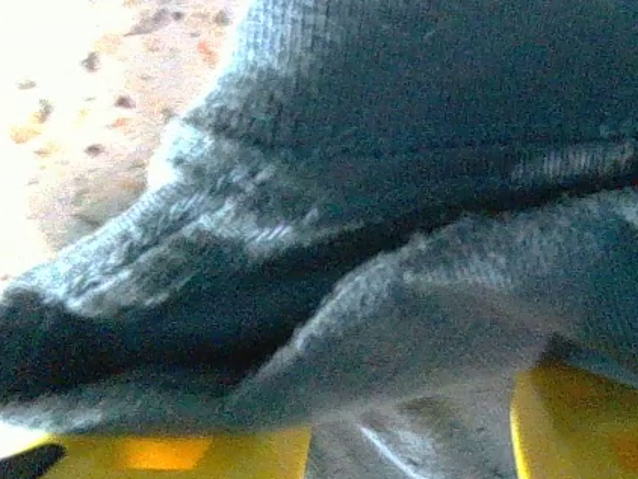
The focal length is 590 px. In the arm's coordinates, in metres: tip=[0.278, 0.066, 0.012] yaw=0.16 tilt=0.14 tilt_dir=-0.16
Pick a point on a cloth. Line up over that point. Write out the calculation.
Cloth: pixel (481, 153)
Where the gripper would land: (410, 387)
Offset right in the image ≈ 0.009 m
Offset up in the image ≈ 0.040 m
Image right, in the arm's axes = (cos(yaw), sin(yaw)) = (cos(0.16), sin(0.16)) = (0.987, 0.159)
Image up, in the arm's axes = (-sin(yaw), cos(yaw)) = (-0.159, 0.987)
Move = offset right × image right + offset up × image up = 0.009 × (0.987, 0.159) + 0.040 × (-0.159, 0.987) = (0.003, 0.041) m
New position = tip + move = (0.278, 0.066) + (0.003, 0.041) = (0.281, 0.107) m
Length of the move = √(0.003² + 0.041²) = 0.041 m
Lined up before the move (within 0.02 m)? 0.041 ≥ 0.02, so no
